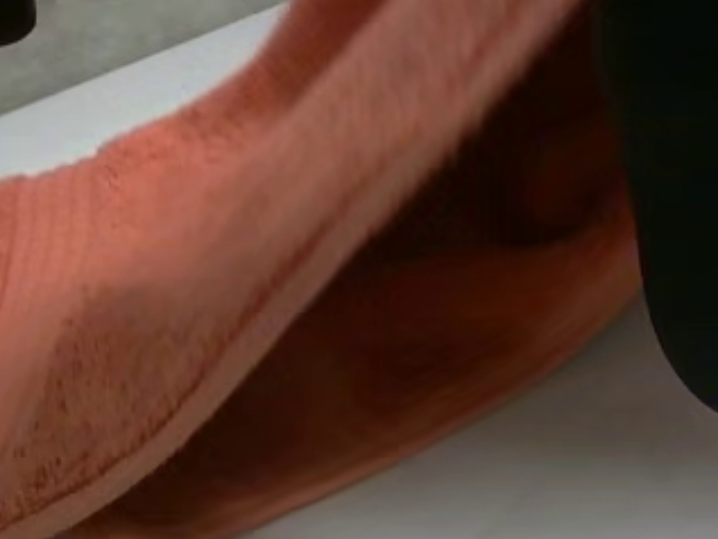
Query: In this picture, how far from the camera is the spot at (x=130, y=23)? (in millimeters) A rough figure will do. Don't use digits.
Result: Six hundred ninety-seven millimetres
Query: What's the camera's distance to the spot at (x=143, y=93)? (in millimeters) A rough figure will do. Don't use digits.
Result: Six hundred eight millimetres
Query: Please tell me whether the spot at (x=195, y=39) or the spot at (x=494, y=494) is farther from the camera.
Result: The spot at (x=195, y=39)
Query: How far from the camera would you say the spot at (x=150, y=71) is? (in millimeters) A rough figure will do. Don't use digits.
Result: Six hundred sixty-five millimetres
